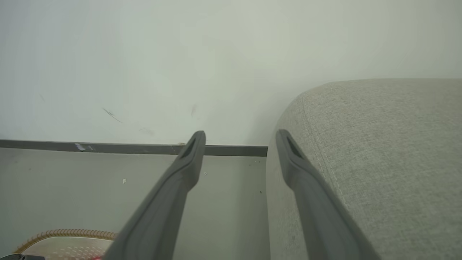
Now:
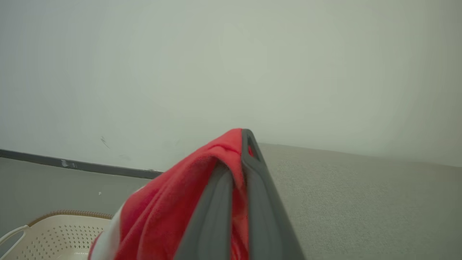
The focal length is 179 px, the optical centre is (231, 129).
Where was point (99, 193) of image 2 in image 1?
[123, 180]
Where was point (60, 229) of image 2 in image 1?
[68, 250]
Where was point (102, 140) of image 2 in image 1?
[109, 113]
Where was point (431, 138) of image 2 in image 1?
out of view
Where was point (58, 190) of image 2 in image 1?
[76, 181]
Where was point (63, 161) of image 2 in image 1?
[78, 144]
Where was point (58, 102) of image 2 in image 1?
[35, 69]
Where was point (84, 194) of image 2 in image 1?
[106, 184]
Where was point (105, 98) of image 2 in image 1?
[86, 48]
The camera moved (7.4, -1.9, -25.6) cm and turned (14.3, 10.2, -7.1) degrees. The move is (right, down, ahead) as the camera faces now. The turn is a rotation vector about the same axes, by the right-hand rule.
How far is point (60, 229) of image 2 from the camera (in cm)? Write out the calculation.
Same point in image 1: (68, 250)
Lens distortion: too large to triangulate
Estimated depth ≈ 45.0 cm
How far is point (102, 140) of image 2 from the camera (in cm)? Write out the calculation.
Same point in image 1: (109, 113)
Lens distortion: small
Without the rotation = (109, 113) rotated by (-14.3, -10.2, 7.1) degrees = (56, 139)
Shift in x = 56 - 102 = -46 px
Pixels from centre = 56 - 231 = -175 px
Depth = (focal length × move right - pixels from centre × move ahead) / shift = (179 × 7.4 - (-175) × (-25.6)) / (-46) = (1324.6 - 4480) / (-46) = -3155.4 / (-46) = 68.6 cm
